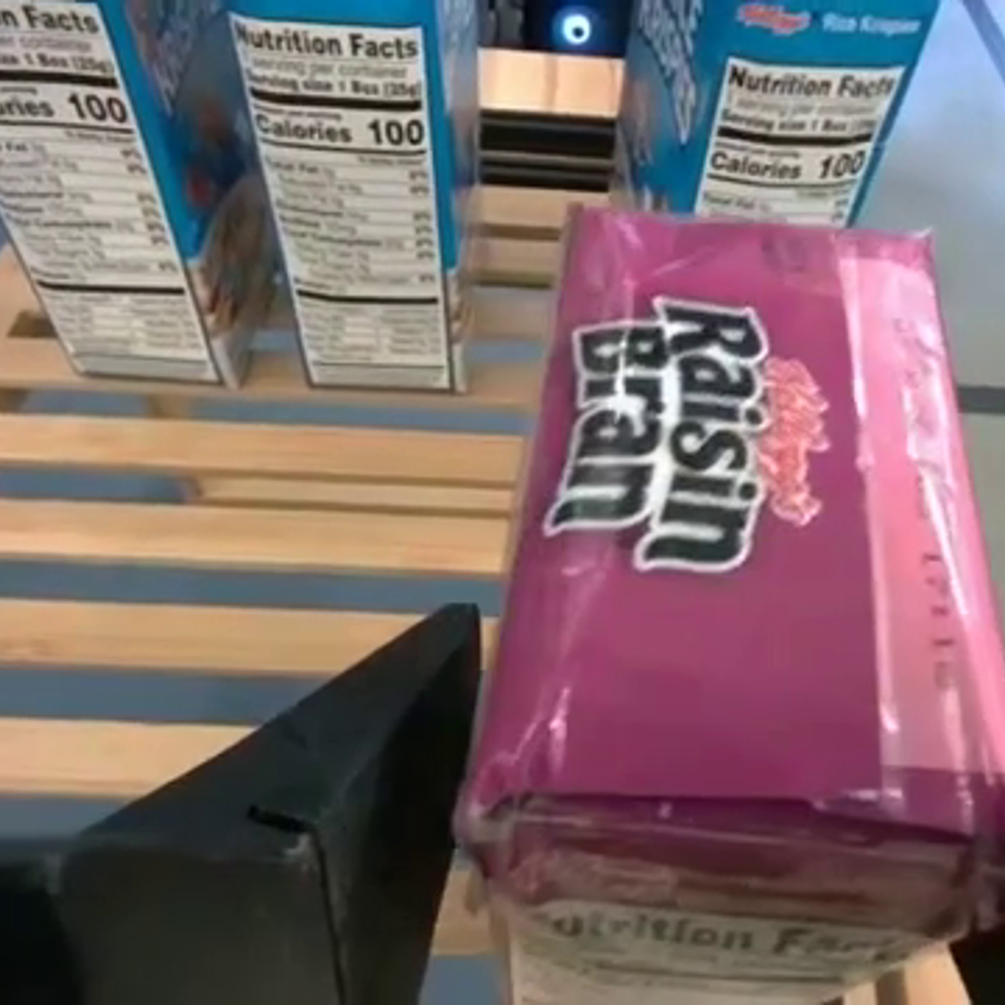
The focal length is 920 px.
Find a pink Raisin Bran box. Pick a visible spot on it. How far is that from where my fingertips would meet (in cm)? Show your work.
Where the fingertips would meet: pixel (690, 666), depth ≈ 10.9 cm
Pink Raisin Bran box: pixel (743, 819), depth ≈ 6.6 cm
Forward = object depth - fingertip depth = 6.6 - 10.9 = -4.3 cm
Right of the fingertips ≈ 0.0 cm
Down from the fingertips ≈ 0.4 cm
Straight-line distance = √(forward² + right² + down²) = √((-4.3)² + 0.0² + 0.4²) = 4.3 cm
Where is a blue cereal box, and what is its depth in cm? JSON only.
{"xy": [87, 85], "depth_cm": 17.2}
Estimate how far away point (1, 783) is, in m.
0.17
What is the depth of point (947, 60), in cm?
247.0
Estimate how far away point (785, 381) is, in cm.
8.7
